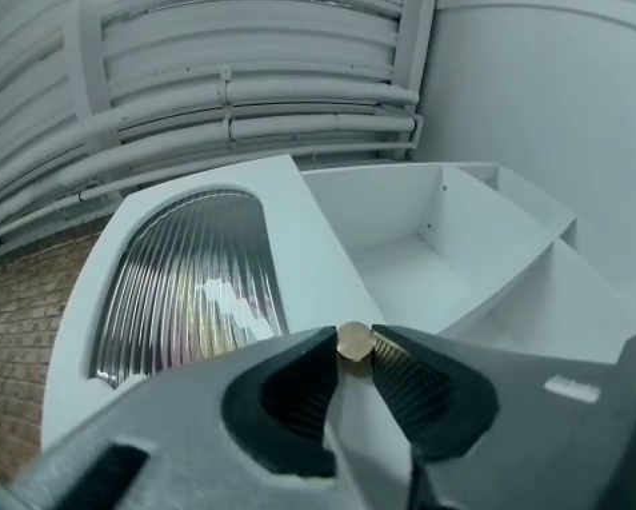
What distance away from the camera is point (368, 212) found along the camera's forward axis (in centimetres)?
46.3

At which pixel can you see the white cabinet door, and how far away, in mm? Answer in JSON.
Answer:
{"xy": [312, 243], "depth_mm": 168}

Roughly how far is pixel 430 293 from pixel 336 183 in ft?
1.129

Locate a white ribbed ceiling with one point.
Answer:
(251, 40)

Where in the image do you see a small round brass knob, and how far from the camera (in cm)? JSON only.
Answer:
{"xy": [355, 342], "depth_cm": 10.8}

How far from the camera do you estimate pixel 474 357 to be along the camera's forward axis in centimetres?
5.8

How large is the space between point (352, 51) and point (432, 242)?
1.253 metres

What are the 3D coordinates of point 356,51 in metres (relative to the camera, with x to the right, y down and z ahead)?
(0.195, -1.243, 0.855)

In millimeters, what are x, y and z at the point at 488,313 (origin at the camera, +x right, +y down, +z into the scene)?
(402, 153, 377)

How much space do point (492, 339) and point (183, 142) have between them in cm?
121.1

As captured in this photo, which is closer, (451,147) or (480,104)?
(480,104)

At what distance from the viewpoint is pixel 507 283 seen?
0.177 meters

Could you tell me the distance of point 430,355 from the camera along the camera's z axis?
68 mm

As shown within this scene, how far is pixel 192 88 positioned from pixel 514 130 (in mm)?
1405

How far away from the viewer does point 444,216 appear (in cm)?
47.4

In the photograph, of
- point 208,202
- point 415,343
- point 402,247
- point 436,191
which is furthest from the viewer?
point 402,247

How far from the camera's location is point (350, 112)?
107.7 centimetres

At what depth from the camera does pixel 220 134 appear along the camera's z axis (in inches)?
28.28

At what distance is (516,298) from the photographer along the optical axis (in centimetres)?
31.3

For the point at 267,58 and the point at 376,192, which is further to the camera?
the point at 267,58
